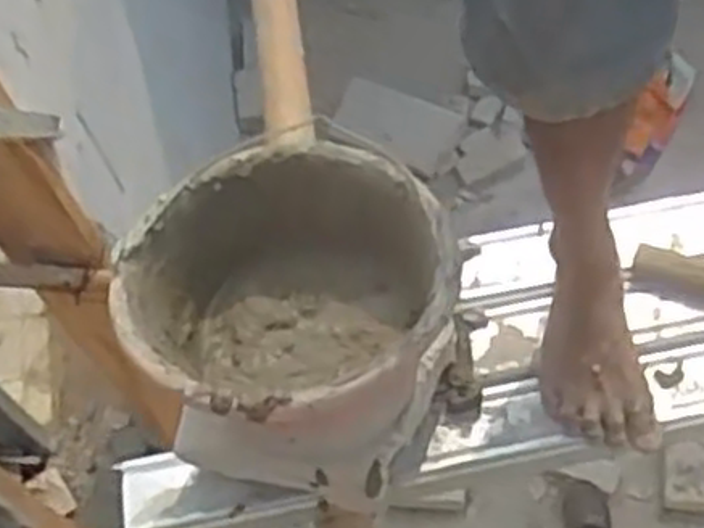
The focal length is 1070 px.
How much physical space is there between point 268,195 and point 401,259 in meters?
0.133

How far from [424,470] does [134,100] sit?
129.3 cm

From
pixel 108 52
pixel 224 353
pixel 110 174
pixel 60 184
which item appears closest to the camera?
pixel 224 353

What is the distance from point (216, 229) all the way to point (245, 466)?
0.679ft

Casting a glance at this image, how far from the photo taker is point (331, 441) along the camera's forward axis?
853 millimetres

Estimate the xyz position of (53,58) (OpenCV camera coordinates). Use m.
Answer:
(-0.408, -0.284, 1.592)

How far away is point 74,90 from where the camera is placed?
1.646m

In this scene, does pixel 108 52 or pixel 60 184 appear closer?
pixel 60 184

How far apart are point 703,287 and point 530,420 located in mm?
223

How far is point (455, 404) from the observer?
994mm

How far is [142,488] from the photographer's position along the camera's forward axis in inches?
39.06

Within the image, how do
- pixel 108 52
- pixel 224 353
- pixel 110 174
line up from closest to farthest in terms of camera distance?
pixel 224 353 → pixel 110 174 → pixel 108 52

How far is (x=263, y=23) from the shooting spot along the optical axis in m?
1.403

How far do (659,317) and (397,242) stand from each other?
11.66 inches

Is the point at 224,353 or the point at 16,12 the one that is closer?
the point at 224,353

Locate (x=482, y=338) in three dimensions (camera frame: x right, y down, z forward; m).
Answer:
(0.126, 0.073, 1.027)

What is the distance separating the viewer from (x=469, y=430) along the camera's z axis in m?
0.982

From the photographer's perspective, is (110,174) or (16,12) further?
(110,174)

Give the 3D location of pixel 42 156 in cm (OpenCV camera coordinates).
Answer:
(-36.8, -12.8, 137.7)

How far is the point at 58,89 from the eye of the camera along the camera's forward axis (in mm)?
1575

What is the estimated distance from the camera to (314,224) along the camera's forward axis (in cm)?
92.6

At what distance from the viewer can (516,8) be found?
641 millimetres

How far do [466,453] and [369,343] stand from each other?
0.563 feet
